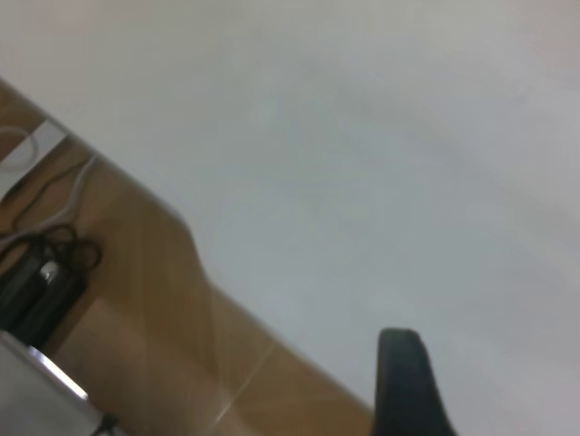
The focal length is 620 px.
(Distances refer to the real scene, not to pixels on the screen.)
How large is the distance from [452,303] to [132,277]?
43.90 inches

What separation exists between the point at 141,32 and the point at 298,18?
0.418 ft

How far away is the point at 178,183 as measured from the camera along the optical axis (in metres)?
0.46

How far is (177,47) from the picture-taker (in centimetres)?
50.0

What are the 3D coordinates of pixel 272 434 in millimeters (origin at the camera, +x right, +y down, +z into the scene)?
(-37, 453, 1307)

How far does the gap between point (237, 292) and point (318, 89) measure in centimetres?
17.4

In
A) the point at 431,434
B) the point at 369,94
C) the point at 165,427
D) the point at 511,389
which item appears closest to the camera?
the point at 431,434

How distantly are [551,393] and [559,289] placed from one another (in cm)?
7.1

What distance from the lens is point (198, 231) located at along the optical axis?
443 mm

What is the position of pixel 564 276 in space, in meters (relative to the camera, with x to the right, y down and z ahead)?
(0.190, 0.041, 0.439)

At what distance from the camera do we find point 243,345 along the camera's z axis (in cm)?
137.5

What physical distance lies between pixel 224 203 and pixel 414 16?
0.23m

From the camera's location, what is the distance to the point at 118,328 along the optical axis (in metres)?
1.39

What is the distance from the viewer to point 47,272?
1.42 metres

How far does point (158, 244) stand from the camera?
1466mm

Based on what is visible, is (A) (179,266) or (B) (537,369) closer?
(B) (537,369)

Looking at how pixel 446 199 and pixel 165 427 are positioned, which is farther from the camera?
pixel 165 427

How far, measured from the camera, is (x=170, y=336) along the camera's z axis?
1.38 m

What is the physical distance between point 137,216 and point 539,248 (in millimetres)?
1178

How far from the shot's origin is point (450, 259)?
441 mm

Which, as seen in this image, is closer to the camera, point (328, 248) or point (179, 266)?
point (328, 248)

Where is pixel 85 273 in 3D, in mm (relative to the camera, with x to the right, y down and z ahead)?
(-472, 129, 1433)

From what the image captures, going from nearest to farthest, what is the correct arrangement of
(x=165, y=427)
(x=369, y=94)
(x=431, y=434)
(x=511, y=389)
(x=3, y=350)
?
(x=431, y=434) < (x=511, y=389) < (x=369, y=94) < (x=3, y=350) < (x=165, y=427)
